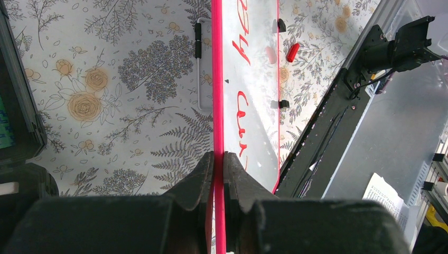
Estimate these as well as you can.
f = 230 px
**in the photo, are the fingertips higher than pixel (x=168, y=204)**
Yes.

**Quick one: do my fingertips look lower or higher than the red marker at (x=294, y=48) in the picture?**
The fingertips are lower in the picture.

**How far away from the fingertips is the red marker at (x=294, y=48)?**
0.390 m from the fingertips.

